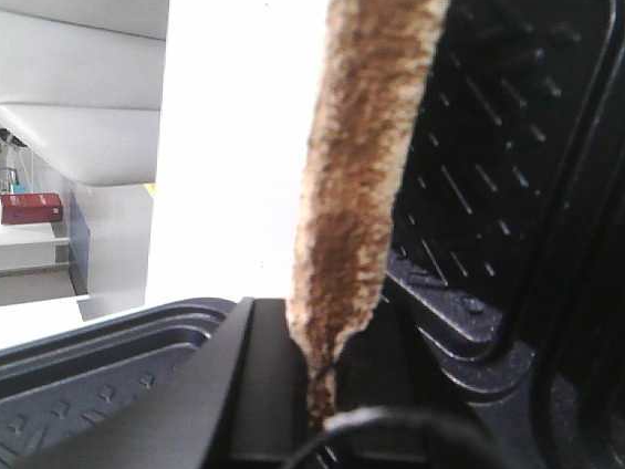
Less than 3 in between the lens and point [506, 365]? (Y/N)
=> N
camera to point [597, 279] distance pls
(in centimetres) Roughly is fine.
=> 12
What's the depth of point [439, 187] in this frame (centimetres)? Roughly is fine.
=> 16
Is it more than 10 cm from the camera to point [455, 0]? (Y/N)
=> Y
